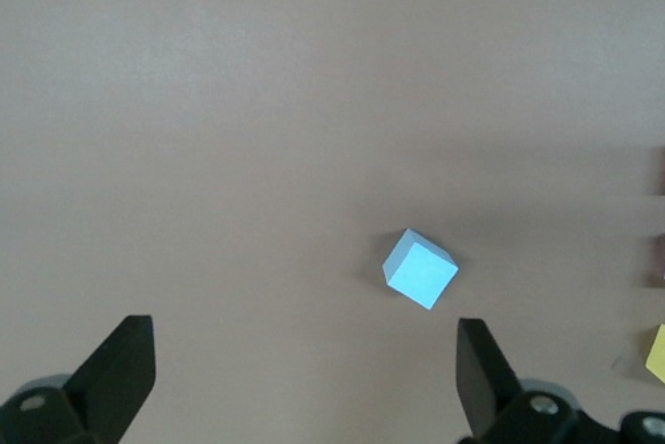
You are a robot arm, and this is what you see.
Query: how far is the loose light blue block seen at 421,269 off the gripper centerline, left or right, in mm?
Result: Right 105 mm
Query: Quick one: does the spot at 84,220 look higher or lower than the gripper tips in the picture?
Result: Higher
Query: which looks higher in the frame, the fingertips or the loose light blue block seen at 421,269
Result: The loose light blue block seen at 421,269
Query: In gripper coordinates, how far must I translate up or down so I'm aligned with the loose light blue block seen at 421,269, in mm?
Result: Down 106 mm
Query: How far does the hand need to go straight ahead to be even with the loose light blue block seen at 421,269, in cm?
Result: 41.4 cm
